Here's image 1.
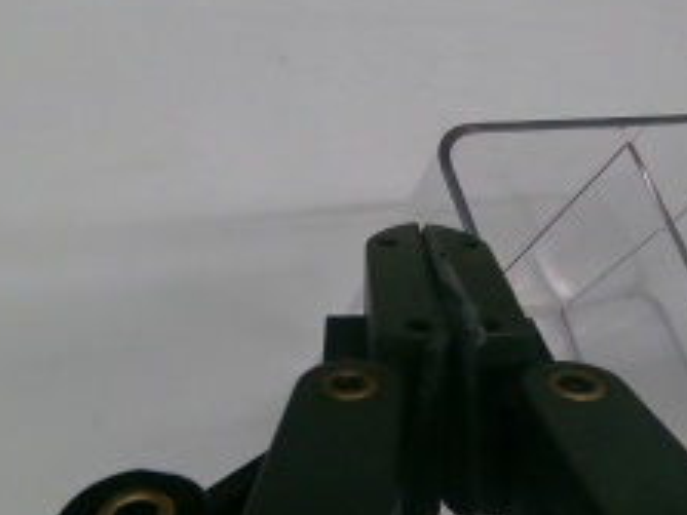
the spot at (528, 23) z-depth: 0.28 m
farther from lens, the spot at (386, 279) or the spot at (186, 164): the spot at (186, 164)
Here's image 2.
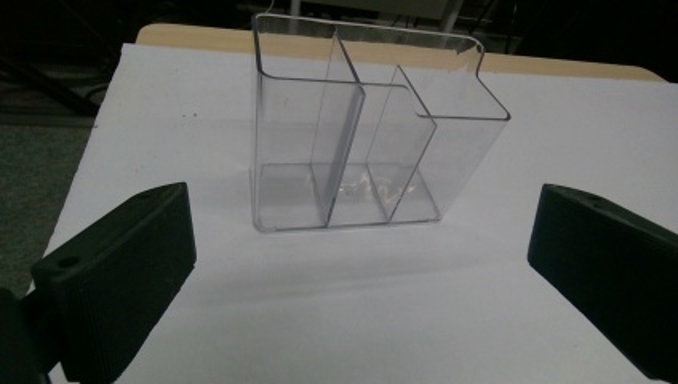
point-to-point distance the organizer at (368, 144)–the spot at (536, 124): 0.27 m
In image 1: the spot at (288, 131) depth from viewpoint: 0.23 m
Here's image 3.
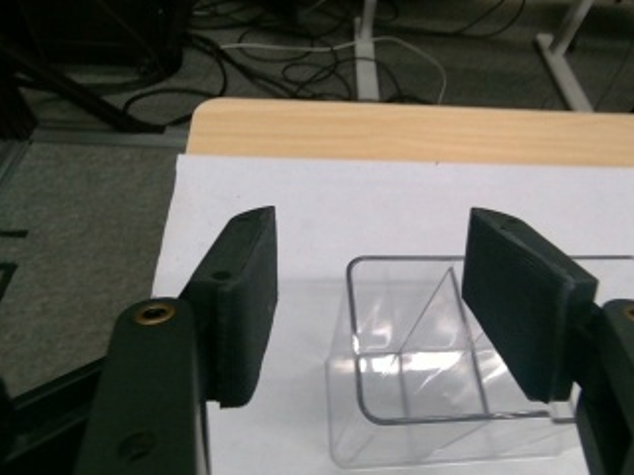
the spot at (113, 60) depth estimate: 1.31 m
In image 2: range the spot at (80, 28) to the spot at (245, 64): 1.17 m
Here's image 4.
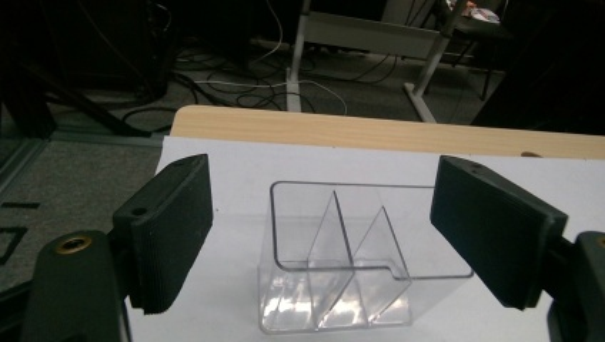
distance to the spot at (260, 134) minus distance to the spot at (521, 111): -0.84 m
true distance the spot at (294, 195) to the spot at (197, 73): 1.59 m
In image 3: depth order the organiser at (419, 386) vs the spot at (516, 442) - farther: the organiser at (419, 386)
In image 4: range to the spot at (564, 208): 0.39 m
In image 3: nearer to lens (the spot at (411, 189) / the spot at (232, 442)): the spot at (232, 442)
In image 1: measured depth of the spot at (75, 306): 0.19 m
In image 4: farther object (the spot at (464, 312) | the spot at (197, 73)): the spot at (197, 73)
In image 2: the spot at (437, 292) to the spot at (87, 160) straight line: 0.23 m
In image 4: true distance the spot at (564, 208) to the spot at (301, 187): 0.38 m
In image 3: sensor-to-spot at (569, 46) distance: 1.67 m
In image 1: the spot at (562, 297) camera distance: 0.22 m
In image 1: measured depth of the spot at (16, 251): 0.19 m
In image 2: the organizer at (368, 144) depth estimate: 0.17 m
